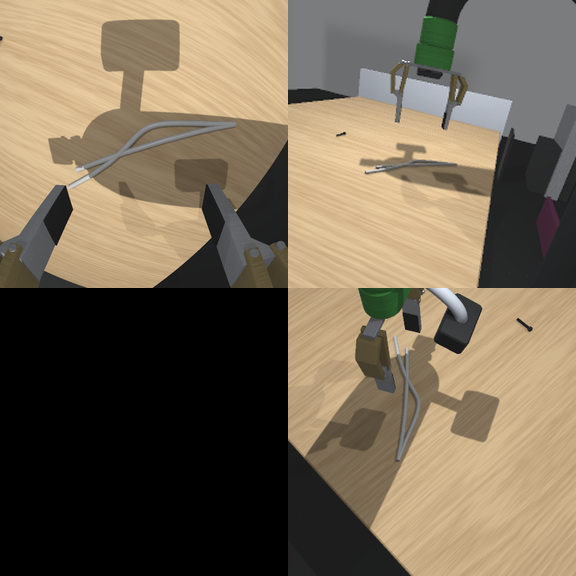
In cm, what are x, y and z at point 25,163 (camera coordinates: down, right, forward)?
(2.8, -17.0, 22.5)

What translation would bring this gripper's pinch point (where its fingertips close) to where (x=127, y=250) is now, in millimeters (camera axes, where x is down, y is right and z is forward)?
(149, -23, 164)

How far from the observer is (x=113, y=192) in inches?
9.25

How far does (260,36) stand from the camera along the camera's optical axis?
0.155 meters

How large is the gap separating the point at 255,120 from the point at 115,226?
244 millimetres

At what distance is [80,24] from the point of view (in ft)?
0.526

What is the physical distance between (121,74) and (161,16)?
0.246ft

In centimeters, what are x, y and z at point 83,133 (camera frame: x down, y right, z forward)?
(-1.3, -7.0, 20.6)

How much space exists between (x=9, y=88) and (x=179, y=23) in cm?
21.7

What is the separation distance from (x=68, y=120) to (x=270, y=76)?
0.801ft

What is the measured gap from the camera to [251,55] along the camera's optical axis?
6.49 inches

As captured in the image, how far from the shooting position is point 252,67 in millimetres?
170

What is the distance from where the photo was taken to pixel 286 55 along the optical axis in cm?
15.9

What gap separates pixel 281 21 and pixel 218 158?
7.69 inches

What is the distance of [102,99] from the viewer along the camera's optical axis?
0.191 metres

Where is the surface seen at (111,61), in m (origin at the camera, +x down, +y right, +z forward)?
(-0.085, -0.034, 0.176)

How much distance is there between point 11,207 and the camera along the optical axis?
0.262 metres

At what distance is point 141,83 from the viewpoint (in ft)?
0.603

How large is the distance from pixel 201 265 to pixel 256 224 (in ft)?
2.577
